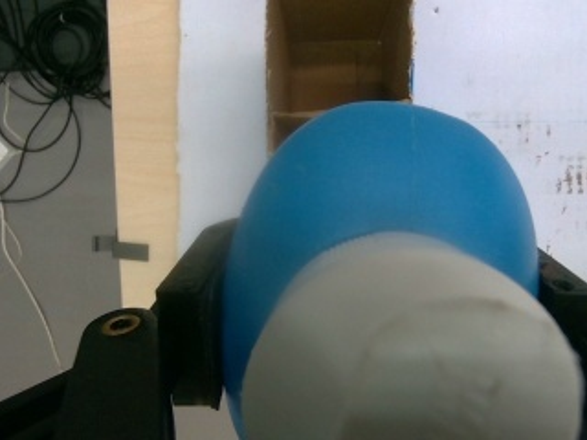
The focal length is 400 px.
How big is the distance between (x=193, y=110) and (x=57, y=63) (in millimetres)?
902

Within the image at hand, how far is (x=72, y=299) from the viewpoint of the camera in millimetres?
1230

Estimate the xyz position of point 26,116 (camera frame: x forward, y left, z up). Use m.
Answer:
(1.172, 0.759, 0.296)

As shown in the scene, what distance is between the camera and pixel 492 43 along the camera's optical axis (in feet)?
1.329

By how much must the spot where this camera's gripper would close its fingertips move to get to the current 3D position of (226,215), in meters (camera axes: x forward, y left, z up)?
(0.350, 0.092, 0.013)

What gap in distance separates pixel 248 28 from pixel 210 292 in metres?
0.413

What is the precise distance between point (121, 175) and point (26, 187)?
0.924 meters

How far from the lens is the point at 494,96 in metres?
0.411

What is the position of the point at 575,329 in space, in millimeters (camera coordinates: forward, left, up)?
(83, -61, -24)

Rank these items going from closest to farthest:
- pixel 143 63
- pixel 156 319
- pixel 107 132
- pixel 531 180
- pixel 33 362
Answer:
1. pixel 156 319
2. pixel 531 180
3. pixel 143 63
4. pixel 107 132
5. pixel 33 362

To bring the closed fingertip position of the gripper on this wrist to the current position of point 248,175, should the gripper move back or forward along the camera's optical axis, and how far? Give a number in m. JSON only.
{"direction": "forward", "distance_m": 0.341}

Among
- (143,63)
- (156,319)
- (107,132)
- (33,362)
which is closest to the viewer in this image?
(156,319)

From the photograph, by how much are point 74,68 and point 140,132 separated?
2.706 feet

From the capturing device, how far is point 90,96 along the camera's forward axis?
114.0 centimetres

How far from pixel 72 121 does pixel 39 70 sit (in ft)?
0.505

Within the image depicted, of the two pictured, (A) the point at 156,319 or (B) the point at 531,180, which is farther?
(B) the point at 531,180

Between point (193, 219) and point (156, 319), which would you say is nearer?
point (156, 319)

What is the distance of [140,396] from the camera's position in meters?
0.065

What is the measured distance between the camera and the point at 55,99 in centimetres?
115.7

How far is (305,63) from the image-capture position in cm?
42.1

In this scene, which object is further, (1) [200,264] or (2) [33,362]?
(2) [33,362]

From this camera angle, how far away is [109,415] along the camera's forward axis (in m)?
0.062

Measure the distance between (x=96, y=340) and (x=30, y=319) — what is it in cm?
143.4

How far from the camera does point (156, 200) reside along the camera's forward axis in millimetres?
482

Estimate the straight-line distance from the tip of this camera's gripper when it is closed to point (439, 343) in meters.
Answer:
0.059

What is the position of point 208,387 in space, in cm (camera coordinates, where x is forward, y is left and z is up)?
(9.0, 1.9, -3.8)

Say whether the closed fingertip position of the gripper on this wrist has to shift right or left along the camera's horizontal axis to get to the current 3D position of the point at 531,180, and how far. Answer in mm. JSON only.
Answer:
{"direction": "right", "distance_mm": 243}
